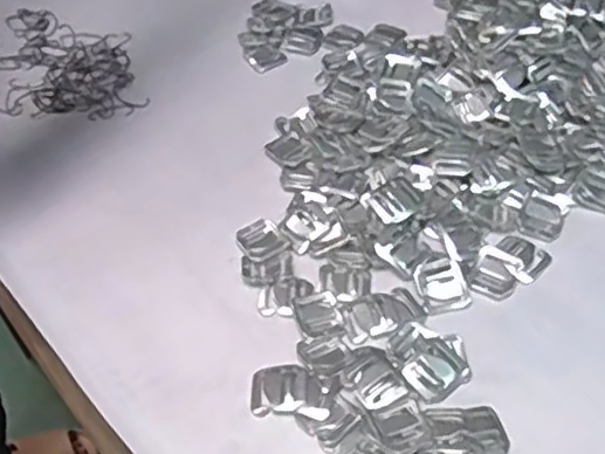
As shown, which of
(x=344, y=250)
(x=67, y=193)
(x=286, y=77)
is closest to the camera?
(x=344, y=250)

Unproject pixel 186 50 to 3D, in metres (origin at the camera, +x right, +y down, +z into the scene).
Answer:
(-0.104, -0.157, 0.676)

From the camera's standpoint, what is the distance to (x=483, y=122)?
582 mm

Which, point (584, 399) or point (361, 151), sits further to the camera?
point (361, 151)

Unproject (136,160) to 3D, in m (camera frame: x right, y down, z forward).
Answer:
(-0.130, -0.052, 0.585)

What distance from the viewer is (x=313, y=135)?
0.587 meters

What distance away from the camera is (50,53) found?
2.206 ft

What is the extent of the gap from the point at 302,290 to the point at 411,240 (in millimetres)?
81

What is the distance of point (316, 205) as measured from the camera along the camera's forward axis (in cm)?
53.9

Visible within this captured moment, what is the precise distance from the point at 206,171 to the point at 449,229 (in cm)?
18.6

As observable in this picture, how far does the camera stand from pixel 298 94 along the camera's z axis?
2.036 feet

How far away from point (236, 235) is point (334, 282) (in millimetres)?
78

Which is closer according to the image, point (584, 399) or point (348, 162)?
point (584, 399)

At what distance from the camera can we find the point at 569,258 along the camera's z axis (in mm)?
510

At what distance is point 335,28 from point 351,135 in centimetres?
14.1

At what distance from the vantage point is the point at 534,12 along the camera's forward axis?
24.83 inches

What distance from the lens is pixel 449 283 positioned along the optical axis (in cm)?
49.2

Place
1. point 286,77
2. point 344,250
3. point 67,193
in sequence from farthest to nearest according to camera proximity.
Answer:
point 286,77 → point 67,193 → point 344,250

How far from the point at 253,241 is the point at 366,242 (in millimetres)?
80

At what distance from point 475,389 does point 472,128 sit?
0.713 feet

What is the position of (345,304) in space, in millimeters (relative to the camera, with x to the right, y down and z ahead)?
(28, 51, 489)

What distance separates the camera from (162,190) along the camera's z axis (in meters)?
0.560

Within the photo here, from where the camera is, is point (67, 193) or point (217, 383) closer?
point (217, 383)
